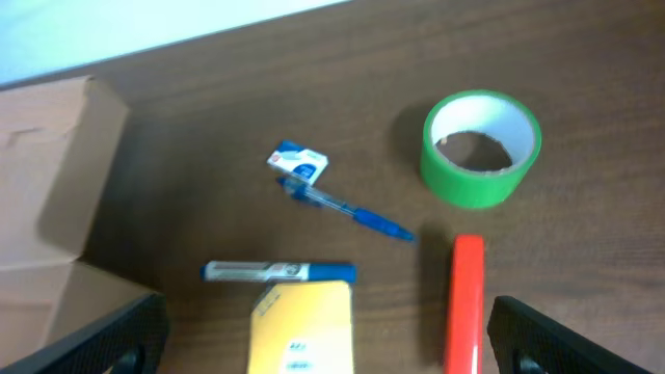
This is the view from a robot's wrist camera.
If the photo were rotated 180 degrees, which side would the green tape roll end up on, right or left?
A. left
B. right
A
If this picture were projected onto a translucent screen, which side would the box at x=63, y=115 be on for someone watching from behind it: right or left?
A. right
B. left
A
